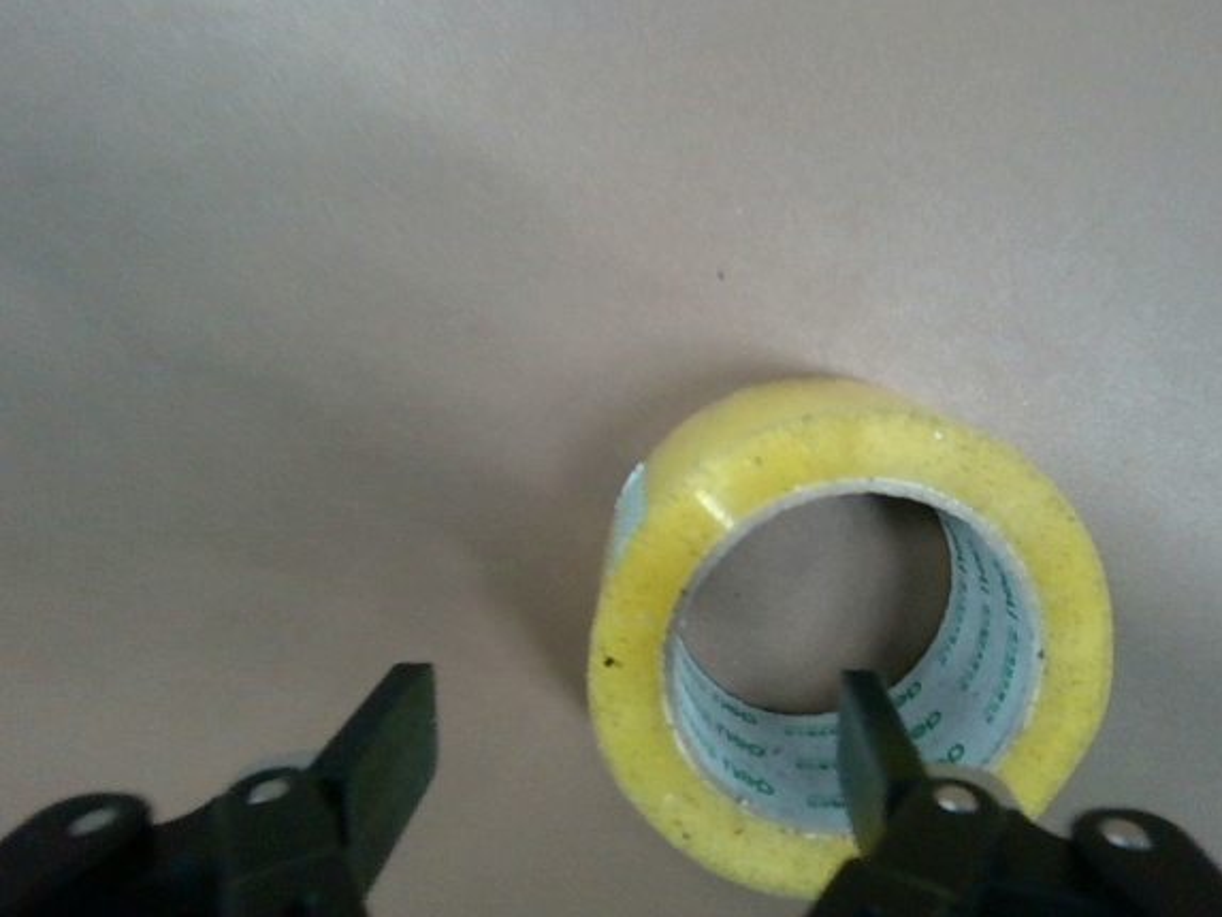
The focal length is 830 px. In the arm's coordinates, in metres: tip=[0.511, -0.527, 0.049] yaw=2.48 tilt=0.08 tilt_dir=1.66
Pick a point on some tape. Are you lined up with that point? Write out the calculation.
Tape: at (732, 777)
Where the gripper would land: (637, 726)
Offset right in the image ≈ 0.020 m
Offset up in the image ≈ -0.017 m
Image right, in the arm's axes = (cos(yaw), sin(yaw)) = (cos(2.48), sin(2.48)) = (-0.789, 0.614)
Image up, in the arm's axes = (-sin(yaw), cos(yaw)) = (-0.614, -0.789)
Move = offset right × image right + offset up × image up = 0.020 × (-0.789, 0.614) + (-0.017) × (-0.614, -0.789) = (-0.005, 0.026) m
Target = tip + move = (0.511, -0.527) + (-0.005, 0.026) = (0.506, -0.501) m
Length of the move = √((-0.005)² + 0.026²) = 0.026 m
Lined up (within 0.02 m)? 0.026 ≥ 0.02, so no
